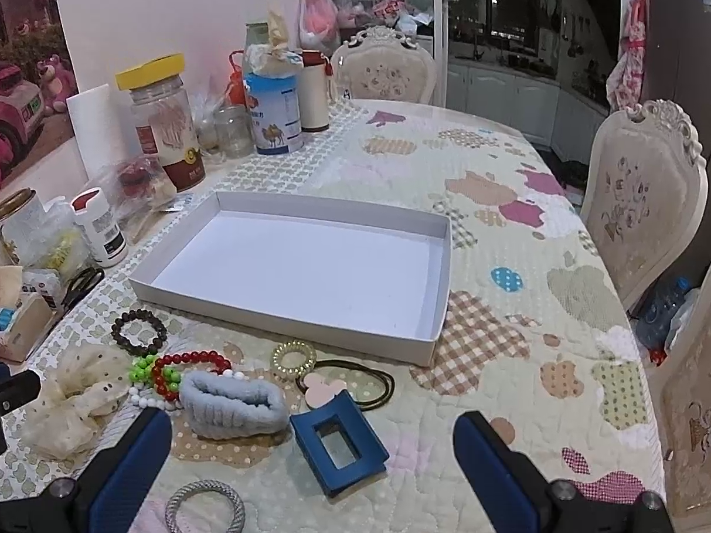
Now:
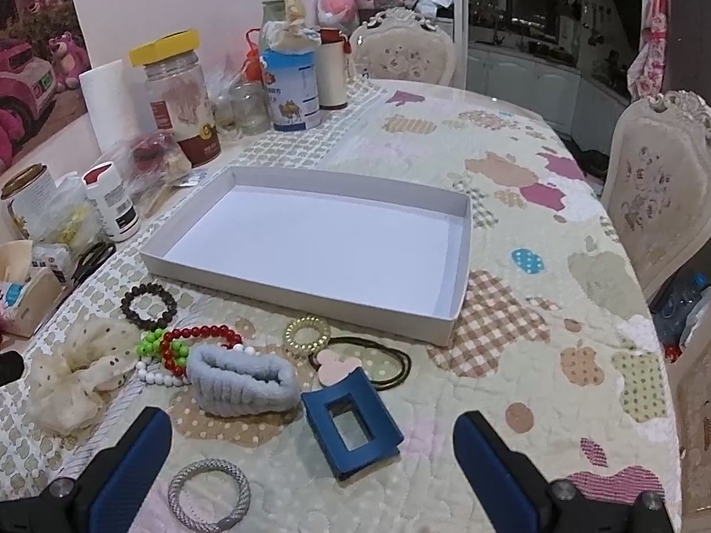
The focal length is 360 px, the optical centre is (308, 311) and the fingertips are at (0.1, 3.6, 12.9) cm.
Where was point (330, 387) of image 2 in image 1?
[317, 409]
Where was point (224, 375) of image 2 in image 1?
[216, 401]
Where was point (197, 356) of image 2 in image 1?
[189, 382]
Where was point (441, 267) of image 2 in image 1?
[422, 288]
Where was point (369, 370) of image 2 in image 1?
[354, 392]
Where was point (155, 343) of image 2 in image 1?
[147, 369]
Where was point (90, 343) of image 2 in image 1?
[83, 369]
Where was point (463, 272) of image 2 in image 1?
[443, 293]
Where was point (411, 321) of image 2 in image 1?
[394, 343]
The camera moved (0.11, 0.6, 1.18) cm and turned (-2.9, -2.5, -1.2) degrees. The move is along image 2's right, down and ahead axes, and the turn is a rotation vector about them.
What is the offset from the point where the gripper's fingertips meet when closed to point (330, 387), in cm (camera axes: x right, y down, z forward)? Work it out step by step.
Match in image 1: (317, 409)
Lens distortion: small
Corrected for the turn = (317, 409) rotated by (2.9, 2.5, 1.2) degrees = (331, 390)
Disparity in y = 390 − 387 = 3 px, too small to triangulate
Estimated depth ≈ 24.9 cm
Right of the camera ≈ 1.6 cm
Down from the camera ≈ 5.4 cm
Offset = (right, down, depth) − fingertips = (1.6, 5.4, 24.9) − (0.1, 3.6, 12.9) = (1.5, 1.8, 12.0) cm
Between the fingers? no
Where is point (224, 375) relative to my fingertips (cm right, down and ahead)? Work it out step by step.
Match in image 1: (216, 401)
Lens distortion: small
Corrected for the turn = (216, 401) rotated by (2.9, 2.5, 1.2) degrees = (232, 379)
Disparity in x = 232 − 224 = 8 px, too small to triangulate
Estimated depth ≈ 23.6 cm
Right of the camera ≈ -5.6 cm
Down from the camera ≈ 4.4 cm
Offset = (right, down, depth) − fingertips = (-5.6, 4.4, 23.6) − (0.1, 3.6, 12.9) = (-5.7, 0.8, 10.7) cm
Between the fingers? no
